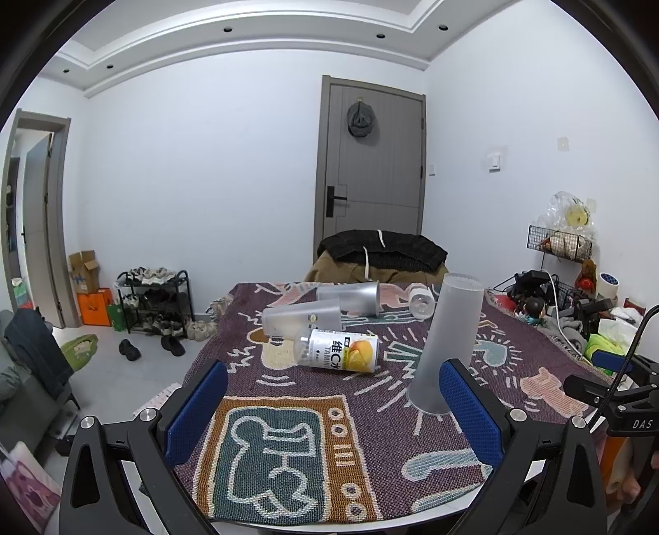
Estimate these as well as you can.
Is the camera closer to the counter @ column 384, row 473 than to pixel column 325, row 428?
Yes.

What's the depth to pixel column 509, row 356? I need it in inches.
16.5 inches.

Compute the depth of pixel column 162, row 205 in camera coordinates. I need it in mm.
1613 millimetres.

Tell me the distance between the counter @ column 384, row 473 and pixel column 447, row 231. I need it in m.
1.707 metres.

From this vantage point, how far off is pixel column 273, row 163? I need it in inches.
66.1 inches.

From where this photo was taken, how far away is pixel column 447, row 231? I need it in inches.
64.2 inches.

